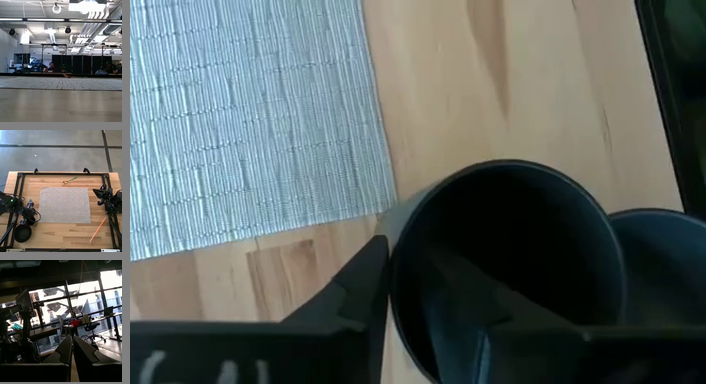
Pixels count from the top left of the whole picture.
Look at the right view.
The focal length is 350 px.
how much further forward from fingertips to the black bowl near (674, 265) 0.088 meters
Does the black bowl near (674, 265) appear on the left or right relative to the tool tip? right
